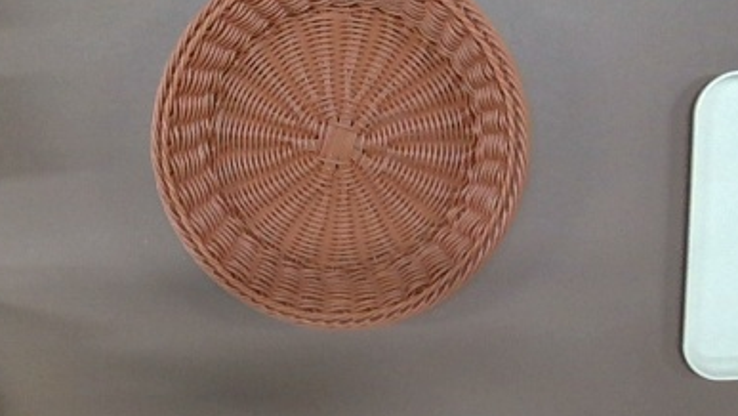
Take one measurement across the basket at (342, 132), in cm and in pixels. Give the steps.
Actual span ≈ 28.9 cm
Edge pixels: (153, 138), (527, 138)
Apparent span = 527 - 153 = 374 px
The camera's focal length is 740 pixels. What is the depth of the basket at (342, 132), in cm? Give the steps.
Depth = focal length * actual span / apparent span = 740 * 28.9 / 374 = 57.2 cm
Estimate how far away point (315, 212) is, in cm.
62.9
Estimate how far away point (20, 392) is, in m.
0.692
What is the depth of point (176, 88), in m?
0.573
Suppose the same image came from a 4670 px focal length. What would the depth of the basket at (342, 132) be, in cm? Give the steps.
Depth = focal length * actual span / apparent span = 4670 * 28.9 / 374 = 360.9 cm
